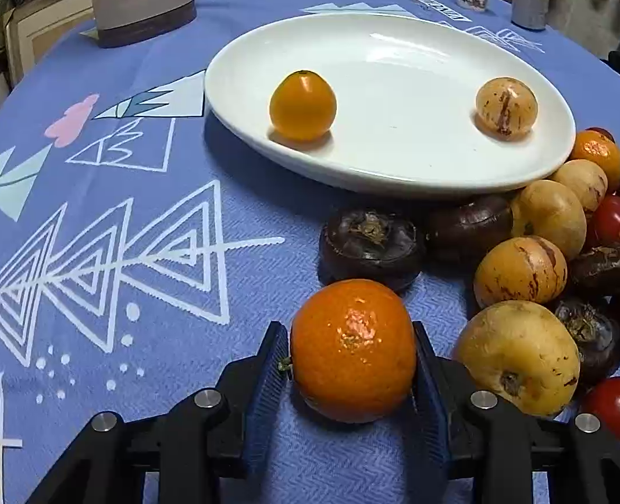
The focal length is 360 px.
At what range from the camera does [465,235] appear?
0.13 metres

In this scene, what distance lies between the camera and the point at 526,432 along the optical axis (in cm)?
5.9

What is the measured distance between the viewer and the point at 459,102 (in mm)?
235

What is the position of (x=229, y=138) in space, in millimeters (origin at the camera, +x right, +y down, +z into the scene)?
(-53, -73, 220)

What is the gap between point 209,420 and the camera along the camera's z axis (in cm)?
7.3

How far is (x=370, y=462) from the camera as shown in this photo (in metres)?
0.11

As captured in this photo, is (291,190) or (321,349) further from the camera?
(291,190)

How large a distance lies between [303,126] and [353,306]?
115mm

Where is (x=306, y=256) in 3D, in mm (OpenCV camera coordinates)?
(-2, 2, 161)

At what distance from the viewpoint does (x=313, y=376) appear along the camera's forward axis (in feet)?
0.31

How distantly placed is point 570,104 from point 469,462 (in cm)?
36.3

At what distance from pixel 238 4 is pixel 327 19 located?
10.09 inches

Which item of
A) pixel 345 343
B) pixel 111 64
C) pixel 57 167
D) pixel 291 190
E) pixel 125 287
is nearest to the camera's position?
pixel 345 343

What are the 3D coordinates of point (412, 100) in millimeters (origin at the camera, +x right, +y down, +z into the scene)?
(72, -109, 235)

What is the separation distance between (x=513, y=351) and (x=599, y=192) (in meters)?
0.11

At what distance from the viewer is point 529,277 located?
11.0 cm

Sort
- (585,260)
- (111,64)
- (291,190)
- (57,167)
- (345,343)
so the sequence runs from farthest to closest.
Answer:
1. (111,64)
2. (57,167)
3. (291,190)
4. (585,260)
5. (345,343)

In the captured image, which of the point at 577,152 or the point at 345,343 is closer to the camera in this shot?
the point at 345,343

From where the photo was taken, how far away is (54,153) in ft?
0.74

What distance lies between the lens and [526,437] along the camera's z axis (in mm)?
58

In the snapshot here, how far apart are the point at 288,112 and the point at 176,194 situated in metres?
0.08

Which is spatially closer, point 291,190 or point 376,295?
point 376,295

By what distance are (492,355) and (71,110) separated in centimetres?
37.3
